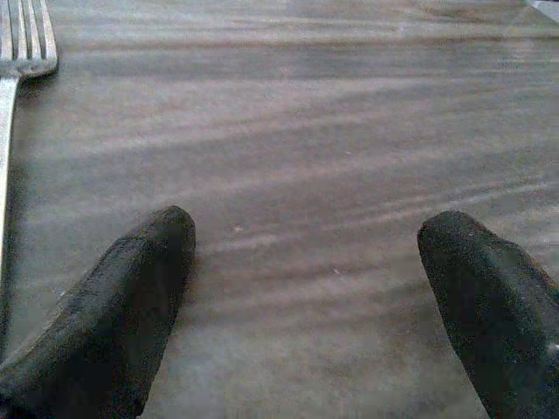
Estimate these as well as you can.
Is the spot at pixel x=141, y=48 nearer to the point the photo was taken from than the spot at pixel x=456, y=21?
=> Yep.
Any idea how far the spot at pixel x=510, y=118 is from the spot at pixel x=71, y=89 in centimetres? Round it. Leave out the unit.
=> 20
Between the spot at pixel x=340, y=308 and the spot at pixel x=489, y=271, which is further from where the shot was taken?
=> spot at pixel x=340, y=308
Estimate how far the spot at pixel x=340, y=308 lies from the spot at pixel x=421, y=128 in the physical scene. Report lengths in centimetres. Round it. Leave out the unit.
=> 10
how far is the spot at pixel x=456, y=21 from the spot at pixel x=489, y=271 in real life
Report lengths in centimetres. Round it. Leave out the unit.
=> 24
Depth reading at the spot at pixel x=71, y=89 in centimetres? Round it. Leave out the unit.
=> 15
